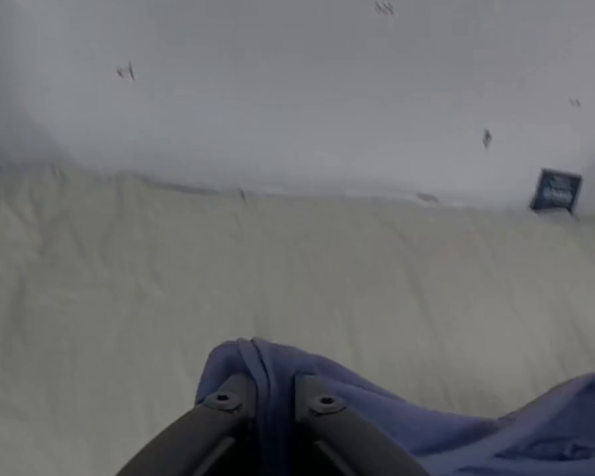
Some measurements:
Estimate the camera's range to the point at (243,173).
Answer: 1.016 meters
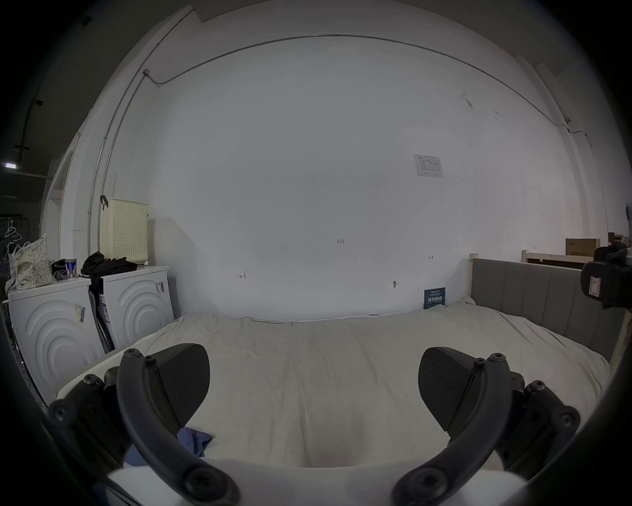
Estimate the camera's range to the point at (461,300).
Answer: 1.063 meters
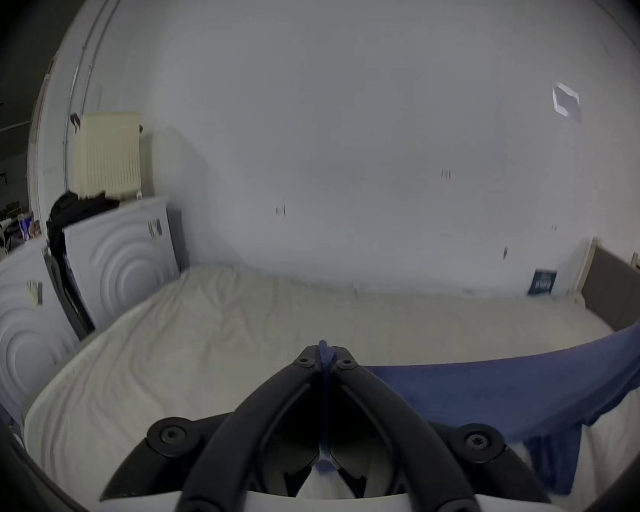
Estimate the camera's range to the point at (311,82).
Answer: 0.669 meters
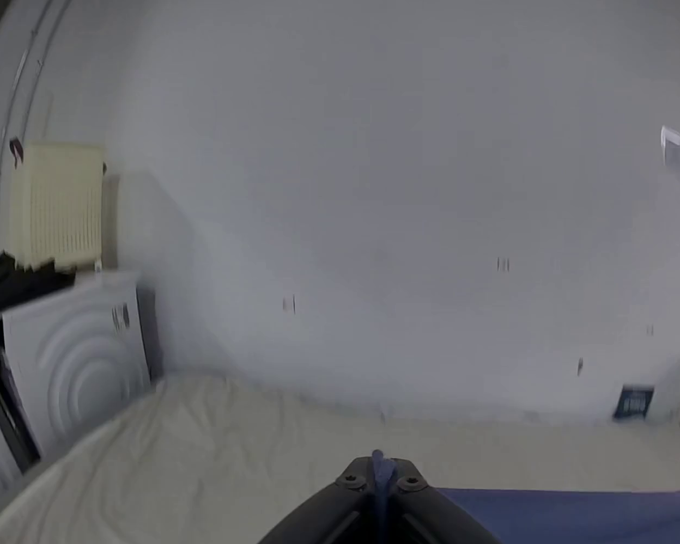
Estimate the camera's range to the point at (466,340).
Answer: 0.866 meters
